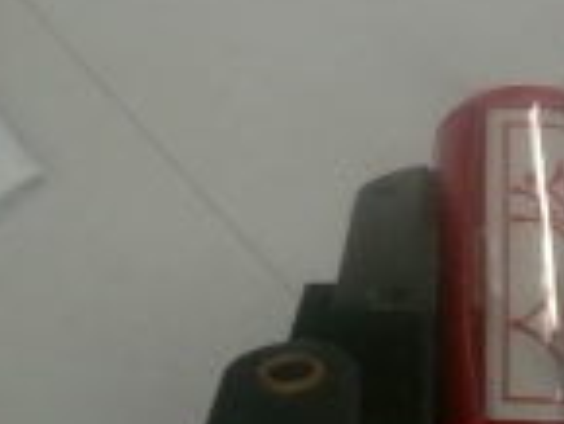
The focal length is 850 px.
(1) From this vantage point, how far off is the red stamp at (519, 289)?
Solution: Close to 0.088 m.
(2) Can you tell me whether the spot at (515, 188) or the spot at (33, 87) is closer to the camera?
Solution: The spot at (515, 188).
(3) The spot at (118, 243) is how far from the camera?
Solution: Somewhere near 0.222 m.
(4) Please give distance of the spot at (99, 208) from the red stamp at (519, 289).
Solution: About 0.155 m.
